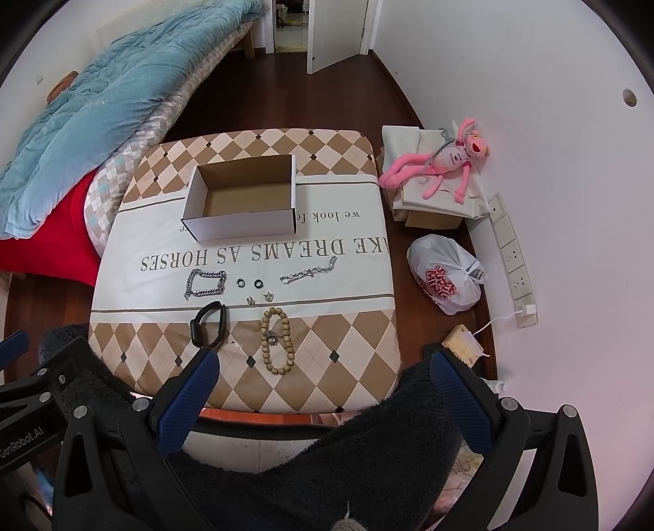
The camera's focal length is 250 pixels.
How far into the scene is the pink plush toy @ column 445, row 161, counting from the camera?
76.7 centimeters
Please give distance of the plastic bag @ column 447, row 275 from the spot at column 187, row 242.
67.5 centimeters
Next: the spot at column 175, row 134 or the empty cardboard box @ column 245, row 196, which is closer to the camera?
the empty cardboard box @ column 245, row 196
